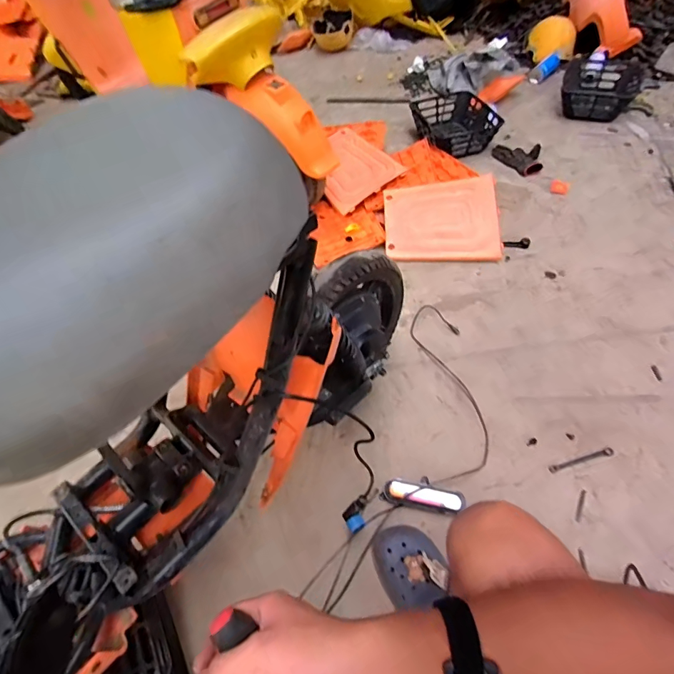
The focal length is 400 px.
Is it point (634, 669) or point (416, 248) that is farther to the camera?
point (416, 248)

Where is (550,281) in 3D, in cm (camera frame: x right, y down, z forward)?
(59.3, -15.4, 112.5)

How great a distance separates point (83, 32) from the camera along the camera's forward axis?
1.41m

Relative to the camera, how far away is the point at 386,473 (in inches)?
32.80

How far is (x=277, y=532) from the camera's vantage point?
0.79 m

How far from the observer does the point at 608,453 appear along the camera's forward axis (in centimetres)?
82.5

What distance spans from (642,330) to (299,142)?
102.3 centimetres

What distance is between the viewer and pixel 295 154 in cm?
113.0

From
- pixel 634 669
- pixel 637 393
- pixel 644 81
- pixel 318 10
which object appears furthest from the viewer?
pixel 318 10

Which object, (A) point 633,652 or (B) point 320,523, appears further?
(B) point 320,523

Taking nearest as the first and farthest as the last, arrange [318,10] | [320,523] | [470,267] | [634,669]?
[634,669] < [320,523] < [470,267] < [318,10]

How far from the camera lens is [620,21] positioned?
1.81 meters

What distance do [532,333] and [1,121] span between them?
2.23m

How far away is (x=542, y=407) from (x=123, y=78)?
5.997ft

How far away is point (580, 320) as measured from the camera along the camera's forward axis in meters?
1.05

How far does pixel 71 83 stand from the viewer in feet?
5.71

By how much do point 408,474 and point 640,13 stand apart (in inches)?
100.42

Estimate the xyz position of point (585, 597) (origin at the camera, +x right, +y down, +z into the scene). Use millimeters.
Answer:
(173, 182, 282)

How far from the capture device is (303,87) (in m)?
2.01

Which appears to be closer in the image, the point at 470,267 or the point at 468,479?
the point at 468,479

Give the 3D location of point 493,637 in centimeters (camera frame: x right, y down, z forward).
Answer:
(10.7, 20.7, 27.8)

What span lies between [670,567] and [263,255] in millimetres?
895

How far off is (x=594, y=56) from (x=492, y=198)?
4.459ft
